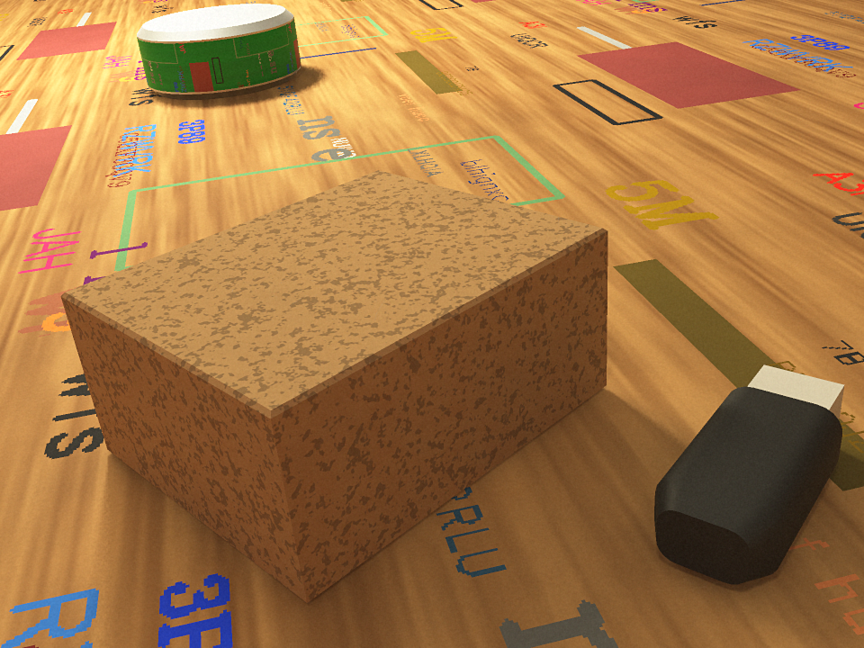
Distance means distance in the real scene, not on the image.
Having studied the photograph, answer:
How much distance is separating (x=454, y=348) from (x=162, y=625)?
6.9 centimetres

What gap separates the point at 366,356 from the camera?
0.495ft

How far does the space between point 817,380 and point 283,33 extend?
0.383m

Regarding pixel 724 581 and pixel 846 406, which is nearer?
pixel 724 581

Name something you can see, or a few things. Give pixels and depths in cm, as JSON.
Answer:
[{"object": "can", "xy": [220, 51], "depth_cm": 46.8}]

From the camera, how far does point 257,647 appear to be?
149 mm

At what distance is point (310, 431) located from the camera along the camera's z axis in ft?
0.476

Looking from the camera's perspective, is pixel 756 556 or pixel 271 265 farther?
pixel 271 265

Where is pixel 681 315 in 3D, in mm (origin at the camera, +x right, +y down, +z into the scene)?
(64, -2, 236)

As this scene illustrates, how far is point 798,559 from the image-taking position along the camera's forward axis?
0.515ft

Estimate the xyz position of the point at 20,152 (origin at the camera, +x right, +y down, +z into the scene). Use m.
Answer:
(-0.189, -0.079, 0.422)

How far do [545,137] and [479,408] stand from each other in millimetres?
225

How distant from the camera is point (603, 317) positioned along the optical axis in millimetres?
199

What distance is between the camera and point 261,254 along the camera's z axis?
0.193m

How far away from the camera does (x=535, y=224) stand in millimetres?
195

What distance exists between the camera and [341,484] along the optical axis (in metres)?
0.154

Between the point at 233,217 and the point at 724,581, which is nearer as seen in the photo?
the point at 724,581
